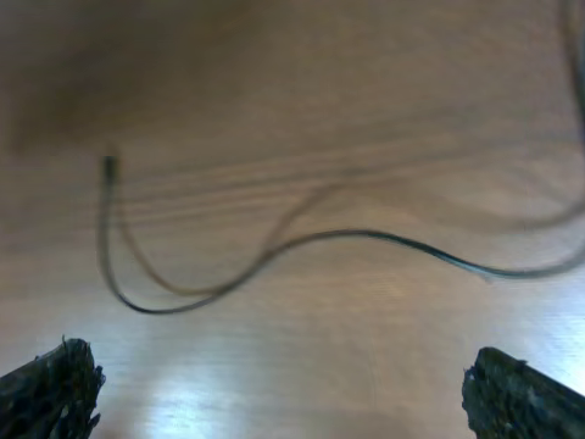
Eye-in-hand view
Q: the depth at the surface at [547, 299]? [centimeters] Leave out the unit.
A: 27.0
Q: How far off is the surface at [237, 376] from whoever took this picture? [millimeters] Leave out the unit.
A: 358
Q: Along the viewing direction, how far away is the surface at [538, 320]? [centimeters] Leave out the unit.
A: 27.4
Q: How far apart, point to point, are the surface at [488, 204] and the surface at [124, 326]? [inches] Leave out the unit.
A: 13.5
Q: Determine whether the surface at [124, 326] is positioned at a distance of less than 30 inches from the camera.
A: Yes
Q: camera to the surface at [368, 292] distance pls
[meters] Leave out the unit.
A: 0.307
